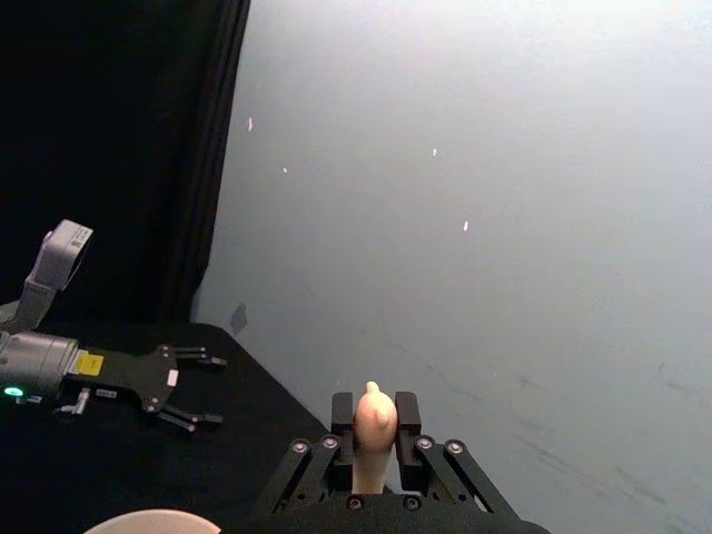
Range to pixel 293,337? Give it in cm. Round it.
about 78 centimetres
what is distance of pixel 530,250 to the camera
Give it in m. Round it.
about 0.47 metres
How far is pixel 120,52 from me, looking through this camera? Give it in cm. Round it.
about 89 centimetres
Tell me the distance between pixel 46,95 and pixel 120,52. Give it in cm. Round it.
about 17 centimetres
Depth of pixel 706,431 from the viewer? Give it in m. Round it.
about 0.35 metres
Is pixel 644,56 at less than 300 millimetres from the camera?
no
